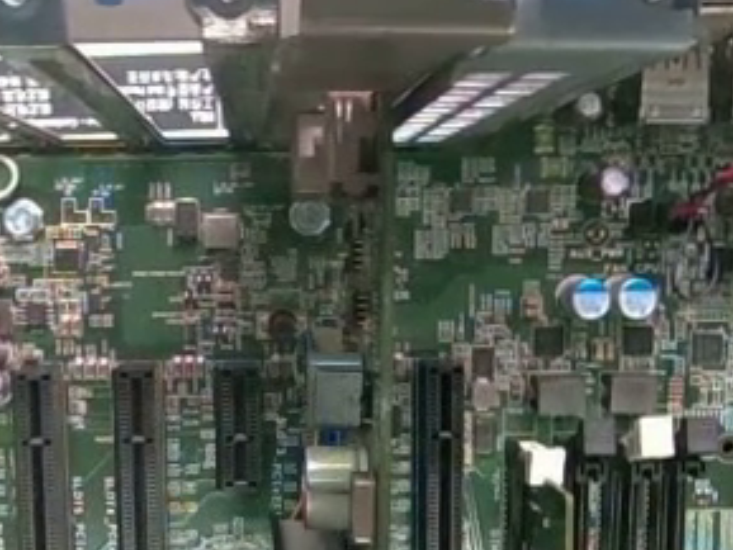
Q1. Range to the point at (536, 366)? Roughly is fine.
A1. 212 mm

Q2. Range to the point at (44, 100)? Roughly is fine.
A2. 139 mm

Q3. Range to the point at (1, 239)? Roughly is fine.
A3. 200 mm

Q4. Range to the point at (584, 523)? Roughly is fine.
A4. 212 mm

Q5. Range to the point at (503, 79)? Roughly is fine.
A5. 120 mm

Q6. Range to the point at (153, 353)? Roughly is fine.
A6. 204 mm

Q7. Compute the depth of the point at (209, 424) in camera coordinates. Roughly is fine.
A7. 205 mm

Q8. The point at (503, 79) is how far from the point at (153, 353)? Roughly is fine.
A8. 110 mm

